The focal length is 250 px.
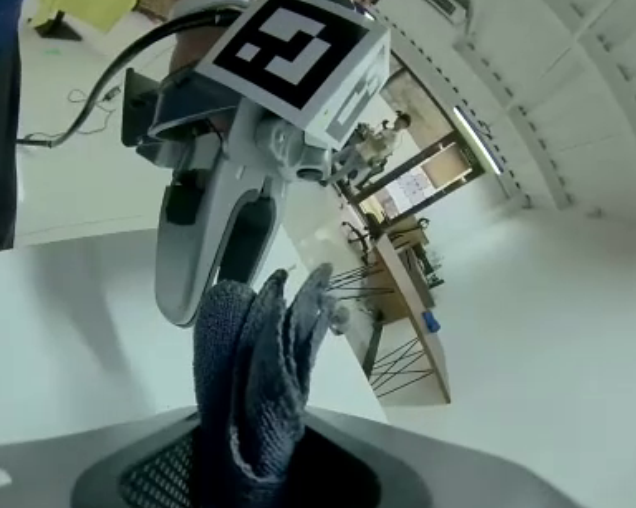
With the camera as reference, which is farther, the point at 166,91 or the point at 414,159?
the point at 414,159

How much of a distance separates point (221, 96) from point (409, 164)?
4.893 metres

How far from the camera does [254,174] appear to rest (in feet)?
0.424

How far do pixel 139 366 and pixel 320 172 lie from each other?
0.609 ft

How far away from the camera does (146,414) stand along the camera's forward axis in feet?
0.411

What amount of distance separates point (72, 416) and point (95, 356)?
0.142 ft

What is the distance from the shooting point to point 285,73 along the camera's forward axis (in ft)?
0.286

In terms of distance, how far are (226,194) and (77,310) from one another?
138 millimetres

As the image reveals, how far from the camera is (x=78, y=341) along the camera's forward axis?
111 millimetres

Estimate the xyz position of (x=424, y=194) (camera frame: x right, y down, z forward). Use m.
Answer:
(1.867, -1.040, 4.368)

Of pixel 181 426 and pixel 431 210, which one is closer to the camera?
pixel 181 426

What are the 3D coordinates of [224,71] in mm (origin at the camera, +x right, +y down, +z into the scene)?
(-33, -73, 84)

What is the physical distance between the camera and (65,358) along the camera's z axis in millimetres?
98

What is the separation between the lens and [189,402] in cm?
15.8

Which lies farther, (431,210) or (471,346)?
(431,210)

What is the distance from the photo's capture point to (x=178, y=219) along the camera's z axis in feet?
0.380

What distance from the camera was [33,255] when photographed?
0.106 meters
